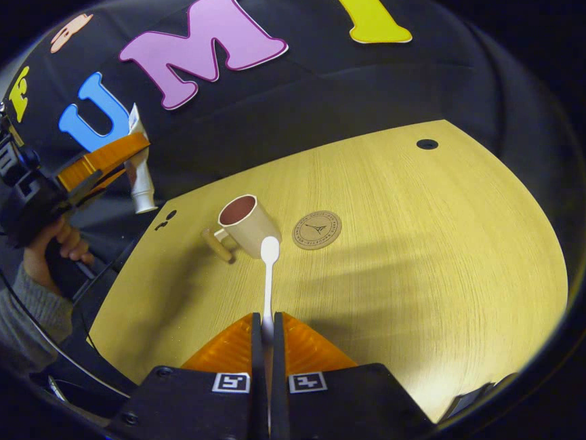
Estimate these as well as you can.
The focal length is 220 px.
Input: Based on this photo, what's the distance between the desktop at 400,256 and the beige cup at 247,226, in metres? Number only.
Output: 0.228
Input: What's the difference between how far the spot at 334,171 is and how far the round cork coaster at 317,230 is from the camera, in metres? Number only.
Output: 0.124
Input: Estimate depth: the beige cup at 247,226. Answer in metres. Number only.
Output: 0.323
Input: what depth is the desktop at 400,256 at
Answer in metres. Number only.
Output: 0.271
